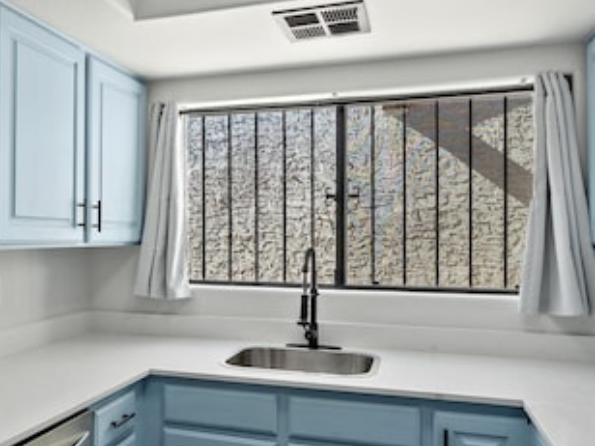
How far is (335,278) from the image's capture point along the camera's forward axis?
9.23 ft

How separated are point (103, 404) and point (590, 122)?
211 cm

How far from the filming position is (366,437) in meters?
1.98

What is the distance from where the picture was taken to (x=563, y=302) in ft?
7.90

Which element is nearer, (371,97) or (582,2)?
(582,2)

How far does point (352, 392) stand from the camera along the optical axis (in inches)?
77.8

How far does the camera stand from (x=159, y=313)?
2837 millimetres

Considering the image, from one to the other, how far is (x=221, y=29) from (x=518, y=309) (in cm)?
165

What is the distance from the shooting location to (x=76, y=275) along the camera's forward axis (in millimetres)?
2814

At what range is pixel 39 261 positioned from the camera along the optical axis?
2514mm

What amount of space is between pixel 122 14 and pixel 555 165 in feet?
5.72

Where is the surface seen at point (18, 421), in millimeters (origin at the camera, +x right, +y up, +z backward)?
(-742, -528, -1455)

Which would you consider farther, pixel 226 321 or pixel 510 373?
pixel 226 321

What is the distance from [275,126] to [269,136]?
56mm

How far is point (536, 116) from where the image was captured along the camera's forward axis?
2.53m

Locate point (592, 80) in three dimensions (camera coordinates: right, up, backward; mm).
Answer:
(1113, 547, -2436)

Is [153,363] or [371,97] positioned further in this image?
[371,97]

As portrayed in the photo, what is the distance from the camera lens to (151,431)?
2.09 m

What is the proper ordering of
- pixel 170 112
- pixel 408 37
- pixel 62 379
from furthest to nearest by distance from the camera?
pixel 170 112 > pixel 408 37 > pixel 62 379

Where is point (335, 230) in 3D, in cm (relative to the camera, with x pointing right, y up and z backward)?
(17, -4, -285)

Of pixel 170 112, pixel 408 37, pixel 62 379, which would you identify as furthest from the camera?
pixel 170 112

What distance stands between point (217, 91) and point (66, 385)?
62.0 inches

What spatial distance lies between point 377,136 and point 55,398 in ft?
6.13
